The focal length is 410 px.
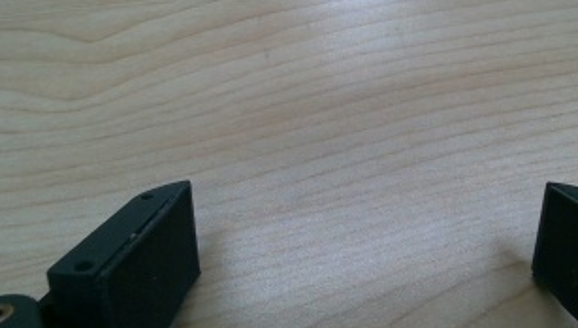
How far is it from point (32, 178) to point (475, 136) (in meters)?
0.126

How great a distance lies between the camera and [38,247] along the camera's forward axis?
110mm

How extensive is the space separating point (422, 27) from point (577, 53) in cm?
5.2

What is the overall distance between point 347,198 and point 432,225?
23mm

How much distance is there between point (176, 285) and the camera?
82mm

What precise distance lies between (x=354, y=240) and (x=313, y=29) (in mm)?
76

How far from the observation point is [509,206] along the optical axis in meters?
0.103

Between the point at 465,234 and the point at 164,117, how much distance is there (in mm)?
92

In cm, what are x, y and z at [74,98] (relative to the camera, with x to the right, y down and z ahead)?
(-6.6, -2.0, 13.4)

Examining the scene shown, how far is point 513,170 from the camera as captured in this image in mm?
108

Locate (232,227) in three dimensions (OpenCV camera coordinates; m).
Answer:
(-0.014, 0.016, 0.108)

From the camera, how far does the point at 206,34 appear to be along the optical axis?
144 millimetres

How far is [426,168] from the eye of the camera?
0.365 feet

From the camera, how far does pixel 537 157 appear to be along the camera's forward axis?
0.110 m

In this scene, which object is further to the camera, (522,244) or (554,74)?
(554,74)

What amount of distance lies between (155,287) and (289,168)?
5.1cm

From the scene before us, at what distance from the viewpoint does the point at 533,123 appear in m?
0.115

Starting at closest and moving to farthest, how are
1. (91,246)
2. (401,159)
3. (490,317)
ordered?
(91,246), (490,317), (401,159)

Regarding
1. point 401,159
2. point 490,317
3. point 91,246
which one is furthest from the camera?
point 401,159

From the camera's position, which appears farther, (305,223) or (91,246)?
(305,223)

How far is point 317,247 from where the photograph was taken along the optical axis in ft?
0.338

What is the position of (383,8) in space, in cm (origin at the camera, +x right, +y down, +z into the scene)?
(3.4, -5.5, 14.4)

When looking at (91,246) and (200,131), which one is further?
(200,131)
